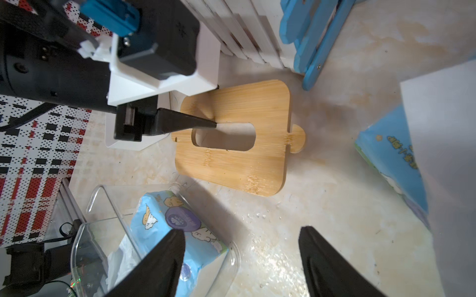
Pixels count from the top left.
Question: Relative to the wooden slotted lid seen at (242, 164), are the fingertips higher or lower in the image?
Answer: Lower.

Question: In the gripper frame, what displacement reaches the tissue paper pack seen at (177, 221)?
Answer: 0.083 m to the left; 0.093 m down; 0.091 m forward.

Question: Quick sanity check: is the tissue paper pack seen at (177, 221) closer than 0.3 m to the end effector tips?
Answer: Yes.

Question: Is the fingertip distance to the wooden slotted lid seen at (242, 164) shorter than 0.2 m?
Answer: Yes.

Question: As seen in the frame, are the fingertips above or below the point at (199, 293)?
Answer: Above.

